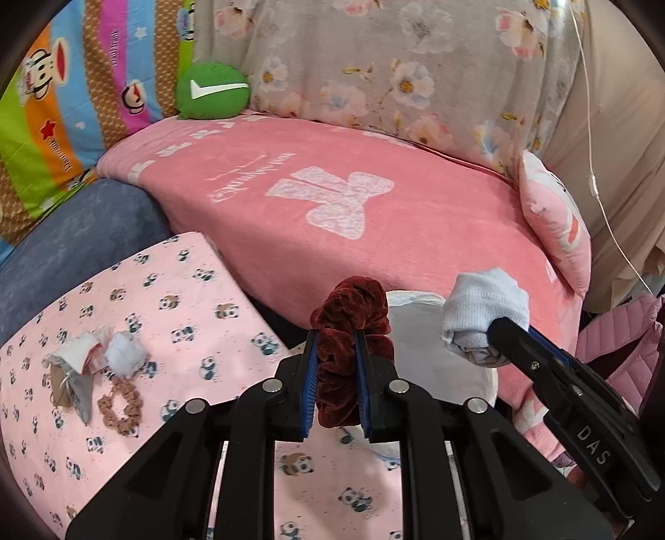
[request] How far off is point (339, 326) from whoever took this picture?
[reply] Point (339, 326) sits about 11.3 centimeters away.
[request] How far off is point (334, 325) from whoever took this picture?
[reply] Point (334, 325) sits about 11.2 centimeters away.
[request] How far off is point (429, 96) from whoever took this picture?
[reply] Point (429, 96) sits about 67.3 centimeters away.
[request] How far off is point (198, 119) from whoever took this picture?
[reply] Point (198, 119) sits about 84.0 centimeters away.
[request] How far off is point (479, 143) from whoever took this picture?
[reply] Point (479, 143) sits about 71.4 centimeters away.
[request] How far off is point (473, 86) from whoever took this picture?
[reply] Point (473, 86) sits about 58.0 centimeters away.
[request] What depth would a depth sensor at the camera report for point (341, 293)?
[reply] That's 11.9 centimeters.
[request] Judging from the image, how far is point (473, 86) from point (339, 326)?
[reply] Looks like 89.5 centimeters.
